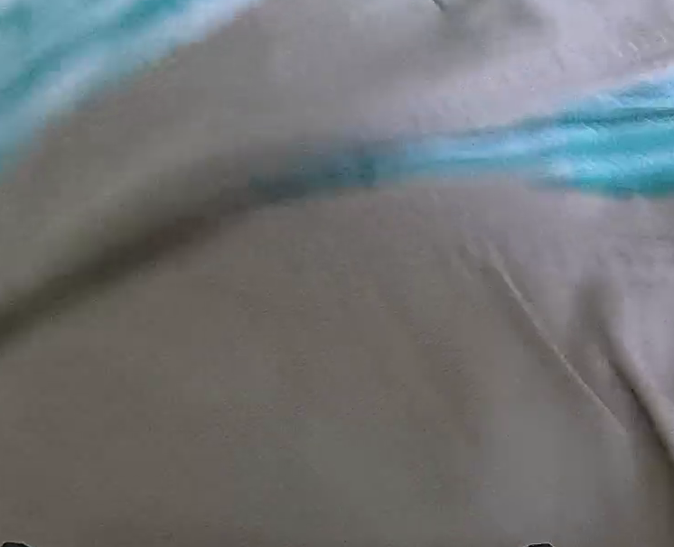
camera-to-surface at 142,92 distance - 13.2 in
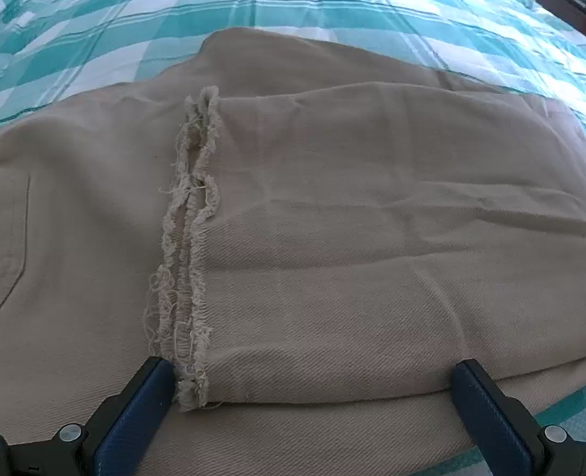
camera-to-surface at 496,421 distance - 2.8 in
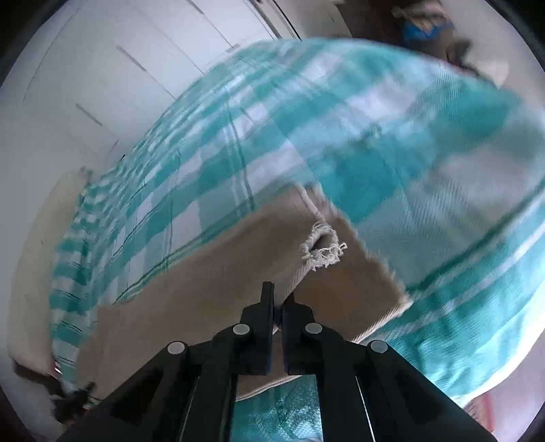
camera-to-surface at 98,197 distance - 43.1 in
